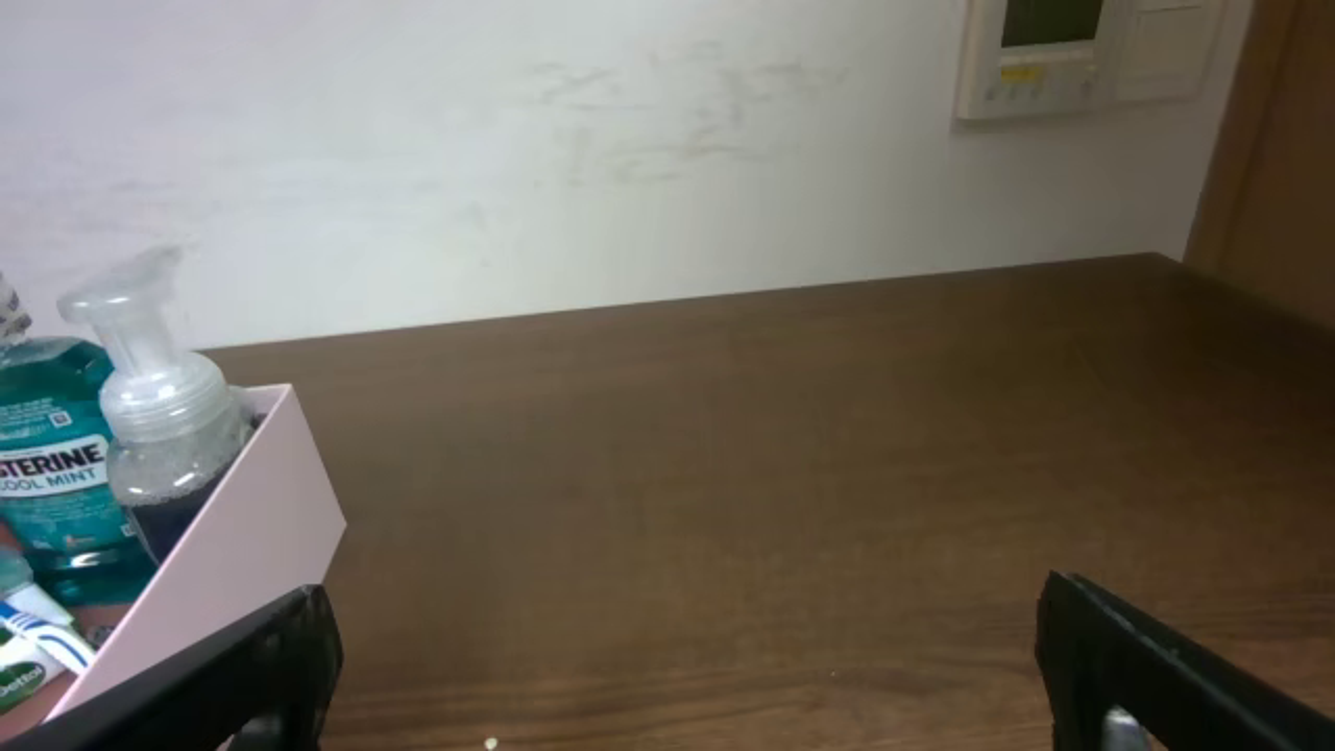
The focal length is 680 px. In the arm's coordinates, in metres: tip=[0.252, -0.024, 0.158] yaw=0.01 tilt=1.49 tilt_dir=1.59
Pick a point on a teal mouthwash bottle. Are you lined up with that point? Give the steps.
Teal mouthwash bottle: pixel (63, 514)
Spot straight below the gripper: below the picture
Gap right in the picture ≈ -0.280 m
Gap up in the picture ≈ 0.167 m
Picture right, in the arm's axes = (cos(yaw), sin(yaw)) = (cos(0.01), sin(0.01)) = (1.000, 0.010)
Picture up, in the arm's axes = (-sin(yaw), cos(yaw)) = (-0.010, 1.000)
Move = gap right × picture right + gap up × picture up = -0.280 × (1.000, 0.010) + 0.167 × (-0.010, 1.000) = (-0.282, 0.164) m
New position = tip + move = (0.252, -0.024) + (-0.282, 0.164) = (-0.030, 0.140) m
Distance to move = √((-0.282)² + 0.164²) = 0.326 m
Lined up (within 0.02 m)? 0.326 ≥ 0.02, so no
